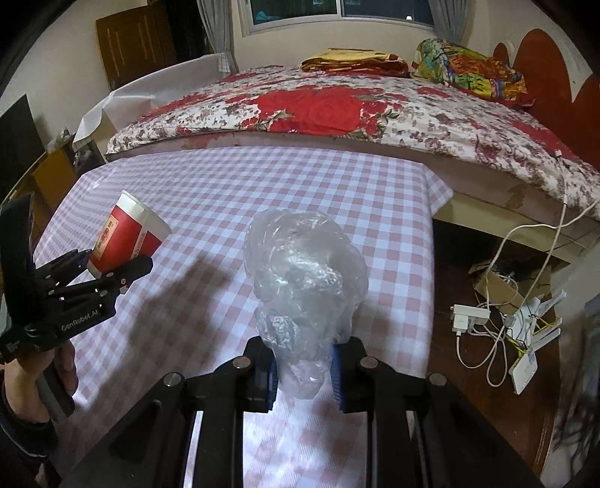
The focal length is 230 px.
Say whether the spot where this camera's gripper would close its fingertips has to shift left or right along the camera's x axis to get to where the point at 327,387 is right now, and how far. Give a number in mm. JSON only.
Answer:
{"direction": "right", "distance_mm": 20}

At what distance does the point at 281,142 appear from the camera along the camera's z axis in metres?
0.470

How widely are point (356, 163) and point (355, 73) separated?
0.679m

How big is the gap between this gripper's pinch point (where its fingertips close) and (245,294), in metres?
0.131

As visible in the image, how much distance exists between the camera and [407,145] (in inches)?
14.83

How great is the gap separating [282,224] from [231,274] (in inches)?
6.87

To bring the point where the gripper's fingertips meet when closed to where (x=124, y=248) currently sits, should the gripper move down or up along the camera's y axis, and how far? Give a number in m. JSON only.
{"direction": "up", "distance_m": 0.045}

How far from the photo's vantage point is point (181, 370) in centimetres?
19.5

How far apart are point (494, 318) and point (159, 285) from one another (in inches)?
35.23

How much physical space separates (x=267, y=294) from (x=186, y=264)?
23.9 centimetres

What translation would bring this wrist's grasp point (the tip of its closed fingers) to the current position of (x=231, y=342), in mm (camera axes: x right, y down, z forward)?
(-71, 46, 82)

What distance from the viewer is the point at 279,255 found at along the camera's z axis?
0.095 meters

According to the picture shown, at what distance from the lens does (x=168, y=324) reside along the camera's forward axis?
0.230m

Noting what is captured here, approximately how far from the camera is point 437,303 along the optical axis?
2.092ft

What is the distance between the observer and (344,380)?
71mm

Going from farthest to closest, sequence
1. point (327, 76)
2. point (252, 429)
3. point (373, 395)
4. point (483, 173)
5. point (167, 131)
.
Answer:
1. point (327, 76)
2. point (167, 131)
3. point (483, 173)
4. point (252, 429)
5. point (373, 395)

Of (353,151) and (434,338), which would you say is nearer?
(353,151)

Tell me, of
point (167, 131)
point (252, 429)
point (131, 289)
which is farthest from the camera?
point (167, 131)

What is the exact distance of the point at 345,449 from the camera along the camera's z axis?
0.136 m

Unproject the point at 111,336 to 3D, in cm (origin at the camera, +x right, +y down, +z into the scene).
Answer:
(-26.1, 10.7, 22.1)

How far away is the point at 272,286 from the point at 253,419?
149 millimetres

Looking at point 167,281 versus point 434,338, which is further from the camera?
point 434,338

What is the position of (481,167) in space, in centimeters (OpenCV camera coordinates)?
(36.8, -18.7, 34.0)

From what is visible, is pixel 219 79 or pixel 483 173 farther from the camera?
pixel 219 79

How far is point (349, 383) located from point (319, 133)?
18.42 inches

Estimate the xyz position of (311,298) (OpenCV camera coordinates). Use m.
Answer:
(0.003, 0.015, 0.083)

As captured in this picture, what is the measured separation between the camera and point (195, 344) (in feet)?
0.698
